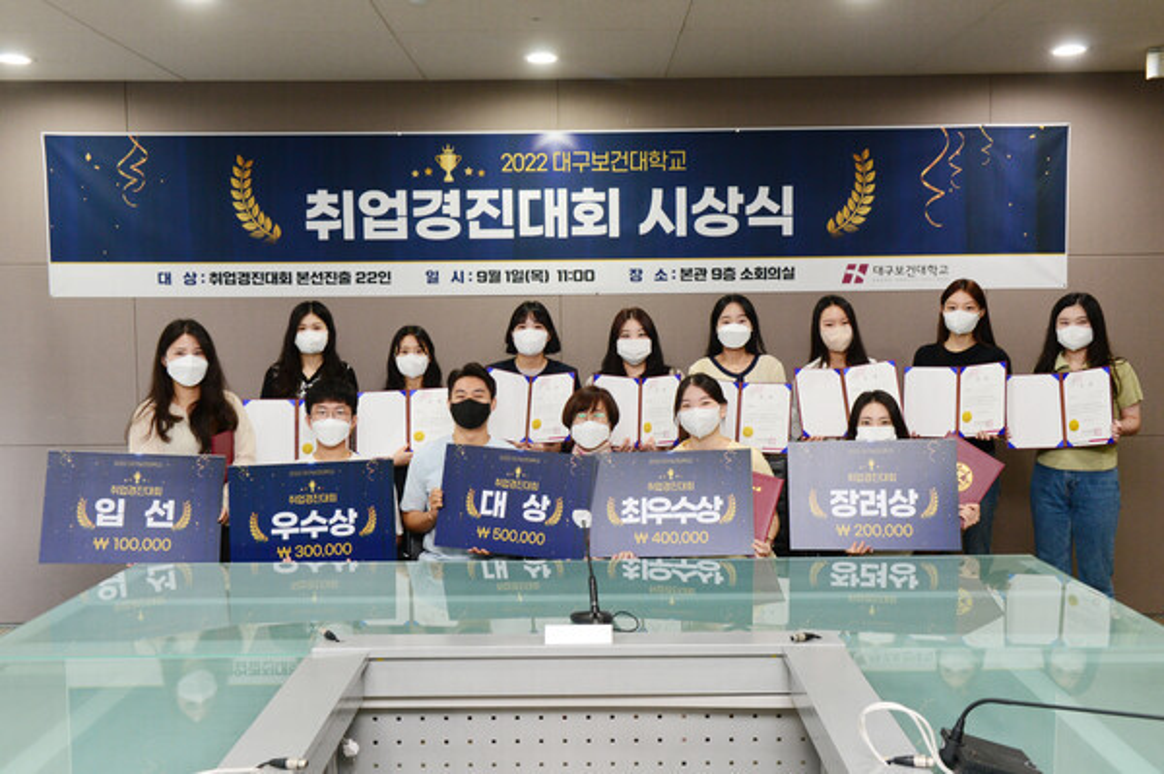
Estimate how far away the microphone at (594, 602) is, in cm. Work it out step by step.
Edges: (588, 510), (582, 625)
Real size parallel to the image plane ≈ 30.8 cm
Apparent size = √((588 − 582)² + (625 − 510)²) = 115 px
Focal length ≈ 1160 px
Distance from the camera = focal length × real size / apparent size = 1160 × 30.8 / 115 = 310.7 cm
